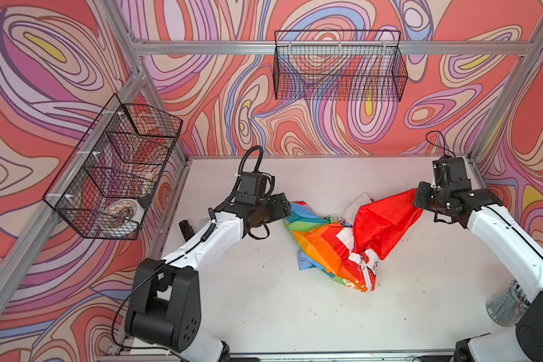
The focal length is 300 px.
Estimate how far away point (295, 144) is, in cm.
122.4
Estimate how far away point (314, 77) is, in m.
1.023
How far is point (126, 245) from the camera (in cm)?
90.8
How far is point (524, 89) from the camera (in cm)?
97.4
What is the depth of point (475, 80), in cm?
101.6
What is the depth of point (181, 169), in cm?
124.4
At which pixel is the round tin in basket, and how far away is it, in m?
(124, 214), 0.717 m
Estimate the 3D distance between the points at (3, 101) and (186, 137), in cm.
64.3
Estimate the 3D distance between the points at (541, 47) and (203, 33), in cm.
99.1
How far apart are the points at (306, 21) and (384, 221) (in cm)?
62.2
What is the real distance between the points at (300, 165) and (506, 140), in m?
0.757
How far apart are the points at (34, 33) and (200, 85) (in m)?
0.449
